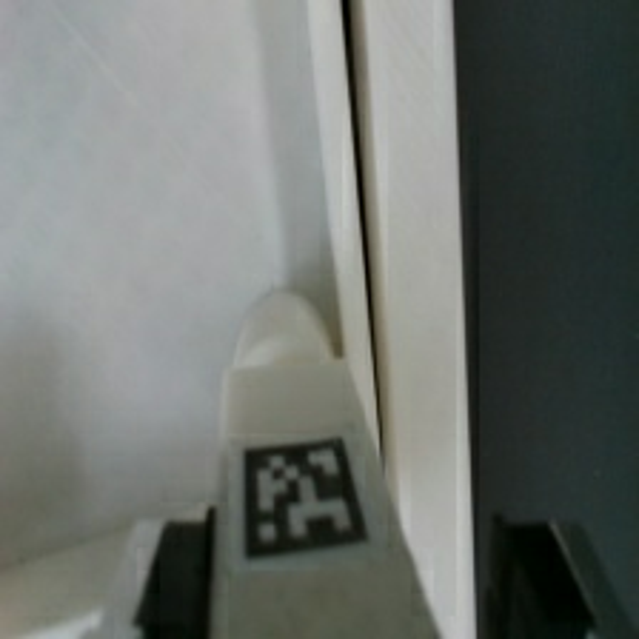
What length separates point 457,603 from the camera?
0.135m

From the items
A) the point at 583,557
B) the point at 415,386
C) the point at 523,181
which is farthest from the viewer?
the point at 523,181

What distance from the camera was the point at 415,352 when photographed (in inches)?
4.78

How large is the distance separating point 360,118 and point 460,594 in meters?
0.084

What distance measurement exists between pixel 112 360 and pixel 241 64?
0.067m

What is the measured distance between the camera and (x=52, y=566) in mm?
151

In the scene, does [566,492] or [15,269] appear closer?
[15,269]

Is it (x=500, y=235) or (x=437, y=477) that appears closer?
(x=437, y=477)

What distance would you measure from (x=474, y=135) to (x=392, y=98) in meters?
0.044

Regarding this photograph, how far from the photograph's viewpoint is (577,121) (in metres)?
0.144

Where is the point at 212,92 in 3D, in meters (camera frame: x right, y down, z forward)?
(-0.033, -0.037, 0.134)

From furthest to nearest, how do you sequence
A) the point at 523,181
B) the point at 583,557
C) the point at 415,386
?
the point at 523,181 > the point at 415,386 > the point at 583,557

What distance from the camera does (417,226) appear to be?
0.381 feet

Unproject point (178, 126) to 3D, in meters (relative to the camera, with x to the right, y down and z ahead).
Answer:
(-0.044, -0.032, 0.135)

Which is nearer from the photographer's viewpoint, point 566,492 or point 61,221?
point 61,221

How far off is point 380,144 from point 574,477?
0.359 feet

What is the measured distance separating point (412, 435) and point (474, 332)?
0.136ft

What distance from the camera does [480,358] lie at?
0.155 m

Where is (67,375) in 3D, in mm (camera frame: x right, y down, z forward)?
(-82, 11, 144)

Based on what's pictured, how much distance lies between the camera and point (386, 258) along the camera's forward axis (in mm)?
117

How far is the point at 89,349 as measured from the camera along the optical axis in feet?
0.470

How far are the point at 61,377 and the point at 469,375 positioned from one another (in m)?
0.134

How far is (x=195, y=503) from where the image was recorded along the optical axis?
0.506 feet
